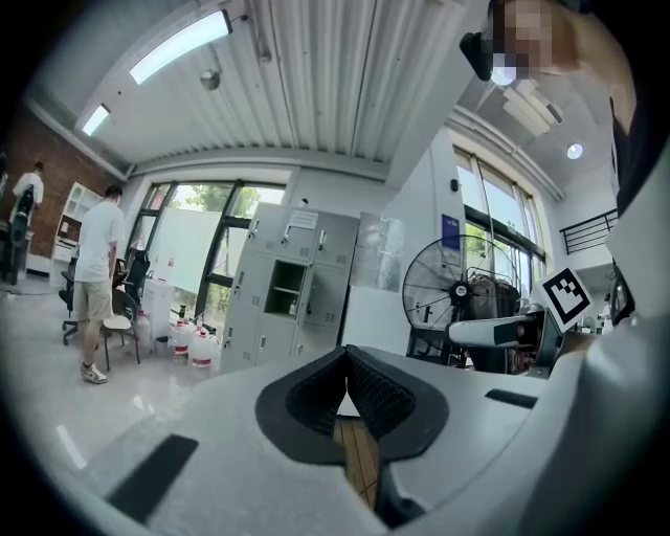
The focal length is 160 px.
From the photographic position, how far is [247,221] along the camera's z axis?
1.90 metres

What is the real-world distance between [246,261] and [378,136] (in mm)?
1801

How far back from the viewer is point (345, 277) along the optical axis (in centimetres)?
118.1

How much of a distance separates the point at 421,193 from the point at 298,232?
1697mm

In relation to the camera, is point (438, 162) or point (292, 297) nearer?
point (292, 297)

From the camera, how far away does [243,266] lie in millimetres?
1152

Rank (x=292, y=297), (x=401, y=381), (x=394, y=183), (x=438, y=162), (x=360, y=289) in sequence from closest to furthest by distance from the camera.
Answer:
(x=401, y=381), (x=360, y=289), (x=292, y=297), (x=394, y=183), (x=438, y=162)

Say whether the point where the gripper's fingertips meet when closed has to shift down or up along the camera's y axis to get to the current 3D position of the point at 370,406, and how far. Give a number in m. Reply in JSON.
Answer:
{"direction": "down", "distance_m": 0.030}

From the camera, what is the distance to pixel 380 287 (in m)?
1.26

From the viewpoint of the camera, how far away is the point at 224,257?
6.161ft

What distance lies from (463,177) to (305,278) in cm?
333.2

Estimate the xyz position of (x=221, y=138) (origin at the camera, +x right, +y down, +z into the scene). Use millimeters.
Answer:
(-1611, -1783, 1504)

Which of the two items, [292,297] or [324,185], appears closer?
[292,297]

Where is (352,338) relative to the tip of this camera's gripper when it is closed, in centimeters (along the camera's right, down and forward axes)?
(8.7, 44.4, 94.9)

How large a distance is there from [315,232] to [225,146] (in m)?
2.11

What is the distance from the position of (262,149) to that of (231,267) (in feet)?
5.35

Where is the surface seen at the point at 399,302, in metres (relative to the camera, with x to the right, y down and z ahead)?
(0.445, 0.249, 1.110)

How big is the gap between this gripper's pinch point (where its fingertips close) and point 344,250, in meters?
1.12

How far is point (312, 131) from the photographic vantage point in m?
1.44

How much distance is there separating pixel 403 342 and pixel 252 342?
3.743 feet

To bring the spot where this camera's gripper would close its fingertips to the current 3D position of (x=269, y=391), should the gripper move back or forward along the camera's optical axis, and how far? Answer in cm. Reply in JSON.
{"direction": "back", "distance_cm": 5.6}

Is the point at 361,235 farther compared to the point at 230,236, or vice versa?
the point at 230,236

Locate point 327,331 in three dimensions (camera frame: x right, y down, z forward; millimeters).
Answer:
(-86, 463, 1110)

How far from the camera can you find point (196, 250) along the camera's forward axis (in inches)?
73.44

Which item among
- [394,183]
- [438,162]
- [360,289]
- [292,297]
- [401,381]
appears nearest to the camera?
[401,381]

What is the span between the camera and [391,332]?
1.07 metres

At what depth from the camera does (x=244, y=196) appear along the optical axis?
204.5cm
